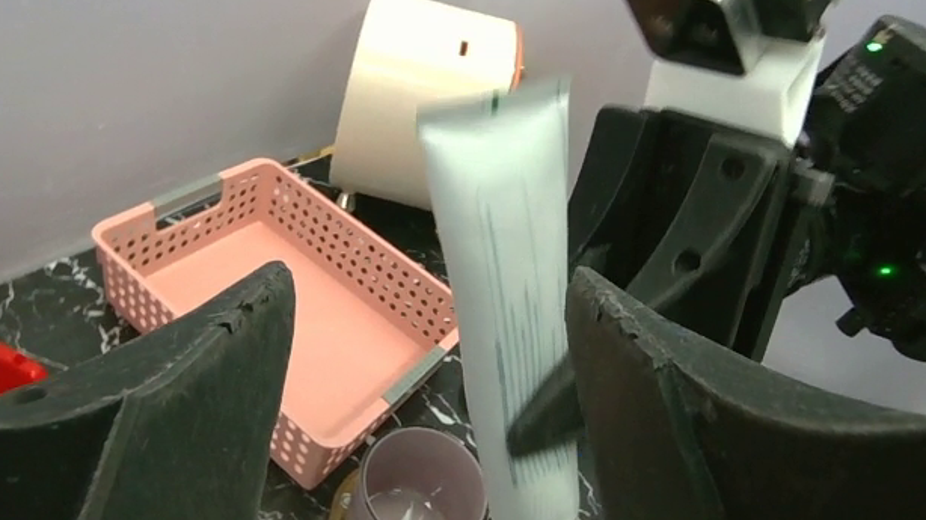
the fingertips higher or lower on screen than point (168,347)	Higher
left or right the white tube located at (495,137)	Right
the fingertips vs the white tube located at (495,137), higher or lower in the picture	Lower
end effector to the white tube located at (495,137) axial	5 centimetres
